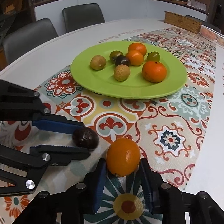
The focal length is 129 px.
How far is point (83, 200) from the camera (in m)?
0.07
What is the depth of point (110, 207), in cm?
10.7
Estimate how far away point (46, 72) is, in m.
0.23
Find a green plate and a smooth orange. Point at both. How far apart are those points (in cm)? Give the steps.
Green plate: pixel (173, 85), depth ≈ 18.1 cm
Smooth orange: pixel (123, 157), depth ≈ 11.1 cm
Gap in the image plane ≈ 11.9 cm
Depth gap = 18.1 - 11.1 = 7.0 cm
Straight-line distance = sqrt(gap in the image plane^2 + depth gap^2) = sqrt(11.9^2 + 7.0^2) = 13.8 cm
